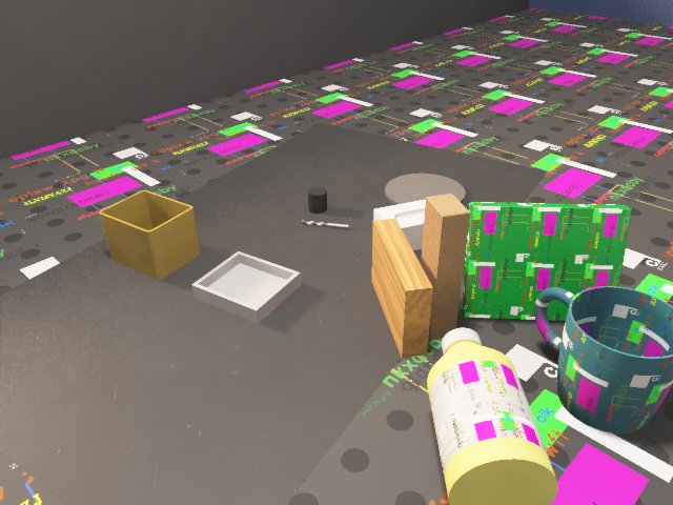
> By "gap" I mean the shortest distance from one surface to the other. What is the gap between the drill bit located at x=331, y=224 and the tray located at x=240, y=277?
10.2 cm
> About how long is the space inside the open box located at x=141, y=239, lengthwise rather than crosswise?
7.3 cm
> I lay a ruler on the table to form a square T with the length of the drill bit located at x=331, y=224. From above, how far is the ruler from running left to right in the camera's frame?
76 deg
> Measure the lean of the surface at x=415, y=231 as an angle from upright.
0 deg
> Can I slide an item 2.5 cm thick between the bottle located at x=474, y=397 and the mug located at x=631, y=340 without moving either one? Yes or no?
yes
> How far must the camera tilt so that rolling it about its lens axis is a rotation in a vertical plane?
33 deg
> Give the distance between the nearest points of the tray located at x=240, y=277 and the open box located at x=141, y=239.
4.8 cm
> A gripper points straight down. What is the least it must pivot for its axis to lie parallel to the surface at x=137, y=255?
0 deg
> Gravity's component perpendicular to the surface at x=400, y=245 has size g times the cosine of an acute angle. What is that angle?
0 deg
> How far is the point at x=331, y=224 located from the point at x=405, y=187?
13.3 cm
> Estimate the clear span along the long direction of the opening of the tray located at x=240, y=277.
7.1 cm
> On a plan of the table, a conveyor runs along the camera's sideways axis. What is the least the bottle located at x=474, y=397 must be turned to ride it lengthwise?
90 deg
